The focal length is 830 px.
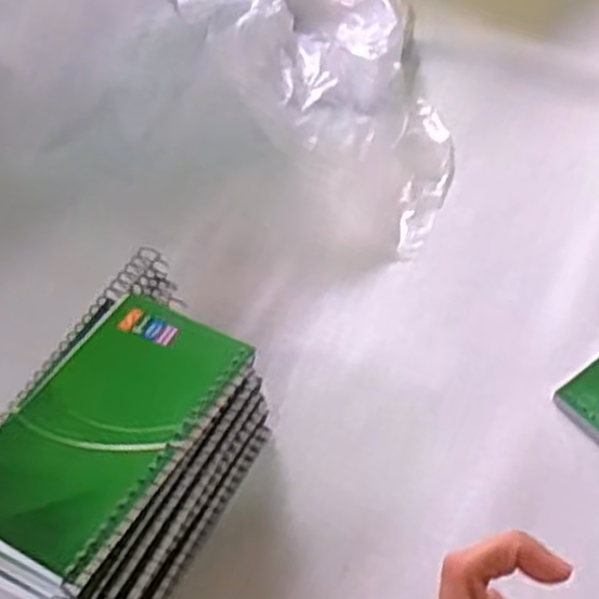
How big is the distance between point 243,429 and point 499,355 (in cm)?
15.2

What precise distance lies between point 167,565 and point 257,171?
9.90 inches

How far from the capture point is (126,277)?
1.537 ft

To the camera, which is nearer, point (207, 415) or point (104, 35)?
point (207, 415)

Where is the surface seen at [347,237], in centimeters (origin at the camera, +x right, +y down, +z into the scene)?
(3.2, -4.0, 53.2)

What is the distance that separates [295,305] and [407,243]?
0.085 meters

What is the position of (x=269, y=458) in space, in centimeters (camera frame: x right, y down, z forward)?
(-1.5, 8.5, 45.6)

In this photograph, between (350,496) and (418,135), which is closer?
(350,496)

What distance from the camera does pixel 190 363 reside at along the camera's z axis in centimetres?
41.9

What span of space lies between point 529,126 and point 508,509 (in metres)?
0.287

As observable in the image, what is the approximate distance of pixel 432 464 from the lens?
17.29 inches

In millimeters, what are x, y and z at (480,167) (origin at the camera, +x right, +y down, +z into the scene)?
(127, -93, 565)

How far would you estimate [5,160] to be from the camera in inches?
23.59

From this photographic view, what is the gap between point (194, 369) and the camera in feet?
1.366

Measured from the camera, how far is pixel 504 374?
46.5 cm

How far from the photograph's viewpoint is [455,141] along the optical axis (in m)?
0.582

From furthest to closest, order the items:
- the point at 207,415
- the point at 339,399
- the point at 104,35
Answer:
the point at 104,35
the point at 339,399
the point at 207,415

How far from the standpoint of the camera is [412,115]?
0.582 m

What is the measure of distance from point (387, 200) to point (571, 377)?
0.565 feet

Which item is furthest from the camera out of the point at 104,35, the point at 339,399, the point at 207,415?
the point at 104,35

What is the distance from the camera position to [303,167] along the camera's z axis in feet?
1.742

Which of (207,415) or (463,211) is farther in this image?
(463,211)

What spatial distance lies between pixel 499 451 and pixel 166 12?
1.137 feet
